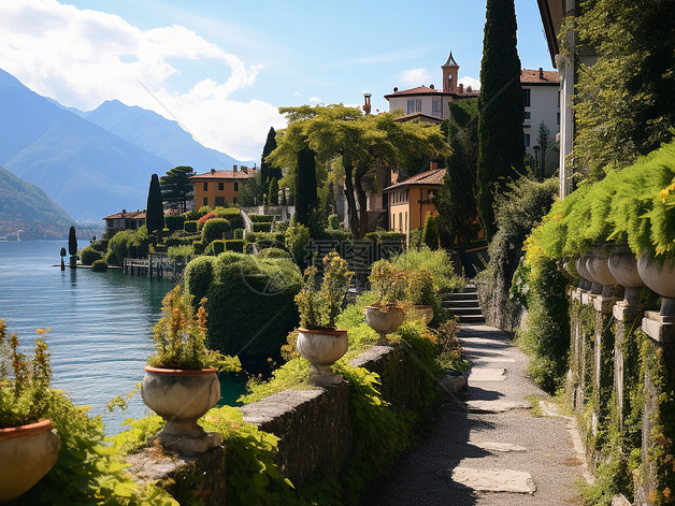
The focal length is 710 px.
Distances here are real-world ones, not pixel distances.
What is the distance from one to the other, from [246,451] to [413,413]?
18.0 ft

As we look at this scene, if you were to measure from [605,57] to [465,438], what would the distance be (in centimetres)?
676

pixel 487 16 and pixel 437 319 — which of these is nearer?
pixel 437 319

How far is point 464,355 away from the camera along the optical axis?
1601 cm

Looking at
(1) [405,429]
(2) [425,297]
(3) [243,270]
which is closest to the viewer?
(1) [405,429]

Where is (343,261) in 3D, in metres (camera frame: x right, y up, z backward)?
(0.07, -0.11, -9.01)

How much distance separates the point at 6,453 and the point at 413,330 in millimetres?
8867

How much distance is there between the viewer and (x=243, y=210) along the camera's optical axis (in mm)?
67638

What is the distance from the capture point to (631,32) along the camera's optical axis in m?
10.7

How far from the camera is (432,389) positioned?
35.1 ft

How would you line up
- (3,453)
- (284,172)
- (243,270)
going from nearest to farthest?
(3,453) < (243,270) < (284,172)

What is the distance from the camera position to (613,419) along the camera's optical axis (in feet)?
19.7

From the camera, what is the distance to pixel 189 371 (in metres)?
3.89

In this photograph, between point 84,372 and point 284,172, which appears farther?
point 284,172

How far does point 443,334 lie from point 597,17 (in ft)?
21.4

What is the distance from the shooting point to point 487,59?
102ft

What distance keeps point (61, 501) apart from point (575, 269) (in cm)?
746

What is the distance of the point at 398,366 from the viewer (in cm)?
937

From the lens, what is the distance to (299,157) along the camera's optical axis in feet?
153

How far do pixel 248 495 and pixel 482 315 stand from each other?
2055cm

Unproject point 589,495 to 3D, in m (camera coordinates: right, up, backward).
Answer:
(2.28, -2.20, -6.43)

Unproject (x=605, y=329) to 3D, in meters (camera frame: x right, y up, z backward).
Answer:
(2.38, -0.68, -6.35)
